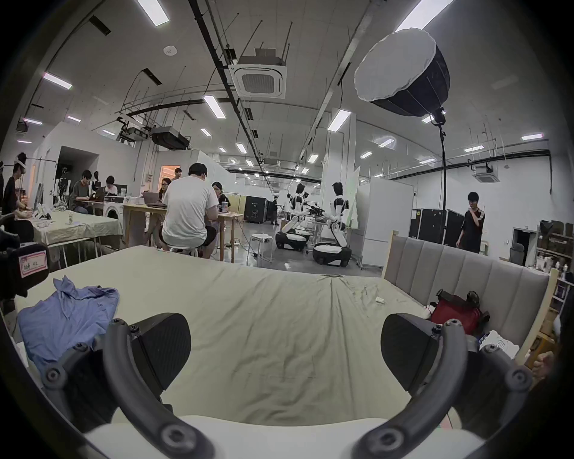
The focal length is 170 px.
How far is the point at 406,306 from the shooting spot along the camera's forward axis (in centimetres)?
70.9

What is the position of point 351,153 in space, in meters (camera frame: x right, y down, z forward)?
(2.396, -2.818, 5.669)

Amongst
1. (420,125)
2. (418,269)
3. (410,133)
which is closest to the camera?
(418,269)

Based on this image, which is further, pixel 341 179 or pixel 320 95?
pixel 341 179

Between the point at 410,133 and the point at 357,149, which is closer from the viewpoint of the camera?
the point at 410,133

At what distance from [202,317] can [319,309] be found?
48.0cm

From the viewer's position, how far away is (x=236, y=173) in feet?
26.474

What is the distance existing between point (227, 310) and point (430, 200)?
314.18 inches

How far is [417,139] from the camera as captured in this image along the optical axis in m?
5.293

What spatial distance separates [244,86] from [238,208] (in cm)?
556.8

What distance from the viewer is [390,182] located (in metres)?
2.871

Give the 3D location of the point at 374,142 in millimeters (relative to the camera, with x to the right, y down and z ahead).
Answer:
(3744, -3720, 6118)

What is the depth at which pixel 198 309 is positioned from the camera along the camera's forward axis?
544 millimetres

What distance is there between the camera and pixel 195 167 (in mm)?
1481

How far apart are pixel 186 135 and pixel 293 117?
4.890 m

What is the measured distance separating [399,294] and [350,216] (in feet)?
9.265

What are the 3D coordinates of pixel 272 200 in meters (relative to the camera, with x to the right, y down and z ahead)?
(-0.662, -1.345, 7.921)

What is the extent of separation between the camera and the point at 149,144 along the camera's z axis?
5.157 meters

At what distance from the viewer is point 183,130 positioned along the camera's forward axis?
6.036 meters

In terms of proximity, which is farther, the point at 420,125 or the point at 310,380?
the point at 420,125

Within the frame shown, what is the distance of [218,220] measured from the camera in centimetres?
183.8

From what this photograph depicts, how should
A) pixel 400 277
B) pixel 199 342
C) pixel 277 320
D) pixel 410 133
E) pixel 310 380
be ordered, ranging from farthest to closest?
pixel 410 133
pixel 400 277
pixel 277 320
pixel 199 342
pixel 310 380

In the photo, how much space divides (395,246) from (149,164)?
8.566m
